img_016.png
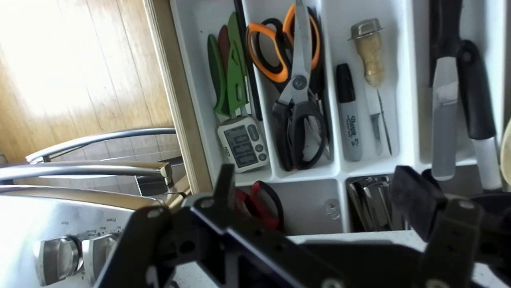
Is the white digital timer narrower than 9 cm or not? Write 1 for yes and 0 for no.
1
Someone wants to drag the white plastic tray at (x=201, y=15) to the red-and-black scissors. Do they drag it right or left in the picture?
right
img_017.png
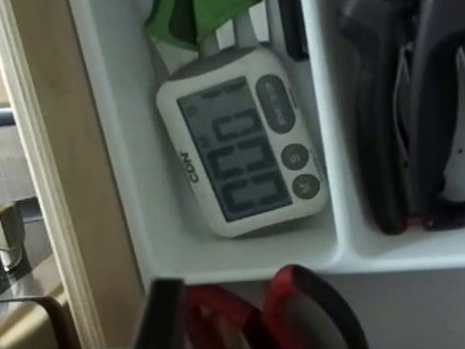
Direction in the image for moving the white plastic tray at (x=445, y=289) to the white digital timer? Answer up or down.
up
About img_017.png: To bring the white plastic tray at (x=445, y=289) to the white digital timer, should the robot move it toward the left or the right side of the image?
left
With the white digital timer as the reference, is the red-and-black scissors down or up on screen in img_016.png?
up
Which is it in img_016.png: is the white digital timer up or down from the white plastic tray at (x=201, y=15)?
down
